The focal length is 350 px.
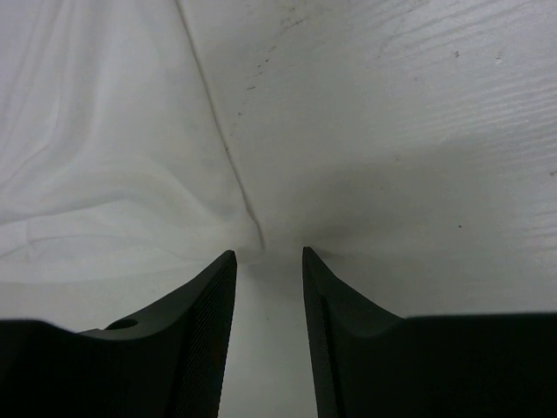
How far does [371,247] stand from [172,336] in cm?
9.3

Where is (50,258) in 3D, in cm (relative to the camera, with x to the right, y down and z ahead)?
(-15.8, 3.4, 23.8)

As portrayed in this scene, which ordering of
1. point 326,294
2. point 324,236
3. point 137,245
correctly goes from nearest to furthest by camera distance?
point 326,294 → point 324,236 → point 137,245

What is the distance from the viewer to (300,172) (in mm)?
143

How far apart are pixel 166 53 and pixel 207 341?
125mm

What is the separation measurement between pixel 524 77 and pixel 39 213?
268mm

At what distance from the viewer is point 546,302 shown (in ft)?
0.387

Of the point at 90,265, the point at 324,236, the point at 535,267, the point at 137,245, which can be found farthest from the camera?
the point at 90,265

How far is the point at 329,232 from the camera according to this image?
145 mm

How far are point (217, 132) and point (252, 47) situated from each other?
1.51 inches

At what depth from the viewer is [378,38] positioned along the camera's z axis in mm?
118

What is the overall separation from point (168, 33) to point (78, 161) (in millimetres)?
95

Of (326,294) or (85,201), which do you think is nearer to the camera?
(326,294)

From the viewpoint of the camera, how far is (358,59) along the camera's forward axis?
4.81 inches

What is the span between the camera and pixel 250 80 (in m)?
0.141

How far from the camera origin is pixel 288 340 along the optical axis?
17.0 cm

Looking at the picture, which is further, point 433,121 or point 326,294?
point 433,121

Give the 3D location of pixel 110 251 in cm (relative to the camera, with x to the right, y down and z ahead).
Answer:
(-10.2, 2.6, 20.8)

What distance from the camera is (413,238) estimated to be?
0.131 metres

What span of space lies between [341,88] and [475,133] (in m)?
0.048

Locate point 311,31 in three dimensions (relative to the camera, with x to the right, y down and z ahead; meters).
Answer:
(0.012, -0.065, 0.126)

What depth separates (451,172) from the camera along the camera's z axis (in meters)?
0.119

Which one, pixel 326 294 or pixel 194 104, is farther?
pixel 194 104
